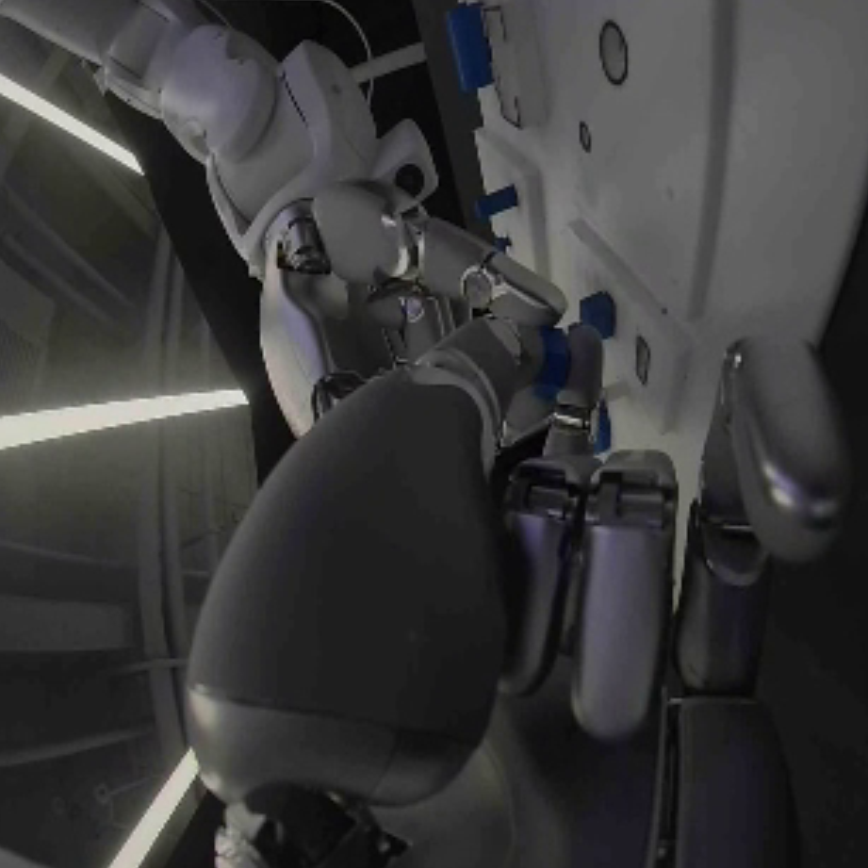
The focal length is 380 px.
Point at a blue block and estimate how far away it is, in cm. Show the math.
Location: (470, 46)
Edge pixels: (461, 4), (478, 90)
Apparent size = √((478 - 461)² + (90 - 4)²) = 88 px
Real size ≈ 5.9 cm
Depth = focal length × real size / apparent size = 380 × 5.9 / 88 = 25.5 cm
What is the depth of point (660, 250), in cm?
14.2
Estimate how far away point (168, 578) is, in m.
2.013
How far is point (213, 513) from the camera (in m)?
2.683
